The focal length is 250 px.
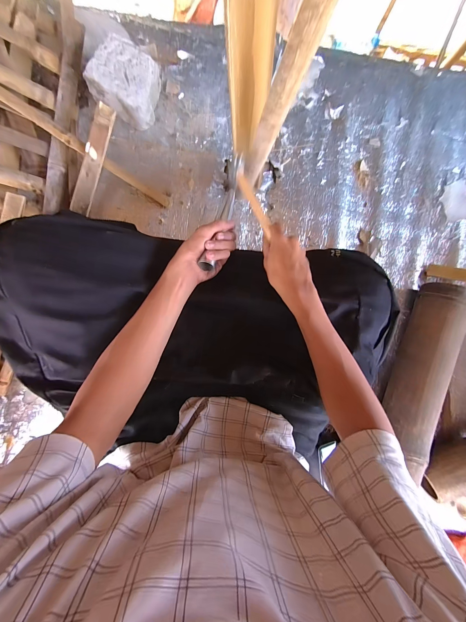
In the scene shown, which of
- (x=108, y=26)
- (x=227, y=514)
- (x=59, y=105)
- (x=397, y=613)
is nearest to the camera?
(x=397, y=613)

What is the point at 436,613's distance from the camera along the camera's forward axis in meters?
0.182

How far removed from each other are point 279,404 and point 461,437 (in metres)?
0.519

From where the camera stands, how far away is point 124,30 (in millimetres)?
598

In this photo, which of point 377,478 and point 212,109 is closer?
point 377,478

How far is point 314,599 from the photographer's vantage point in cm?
19.4

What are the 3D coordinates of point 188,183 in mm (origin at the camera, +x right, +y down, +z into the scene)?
(-106, -303, 602)

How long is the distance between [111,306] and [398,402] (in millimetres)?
610

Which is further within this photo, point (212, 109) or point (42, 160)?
point (212, 109)

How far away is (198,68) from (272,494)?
871 millimetres

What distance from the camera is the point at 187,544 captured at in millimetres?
197

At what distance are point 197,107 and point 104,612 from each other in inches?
31.84

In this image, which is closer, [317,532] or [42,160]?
[317,532]

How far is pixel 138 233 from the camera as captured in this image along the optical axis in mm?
449

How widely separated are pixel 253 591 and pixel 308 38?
539 mm

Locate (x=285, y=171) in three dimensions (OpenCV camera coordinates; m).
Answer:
(0.129, -0.343, 0.625)

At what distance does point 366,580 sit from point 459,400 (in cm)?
61.6

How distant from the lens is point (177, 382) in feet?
1.457

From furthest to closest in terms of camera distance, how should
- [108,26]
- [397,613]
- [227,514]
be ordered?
1. [108,26]
2. [227,514]
3. [397,613]

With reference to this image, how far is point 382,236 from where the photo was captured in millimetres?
642

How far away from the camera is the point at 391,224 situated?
0.645 metres

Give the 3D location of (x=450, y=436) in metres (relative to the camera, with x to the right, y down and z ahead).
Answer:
(0.521, 0.301, 0.607)

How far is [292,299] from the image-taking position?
0.420 meters
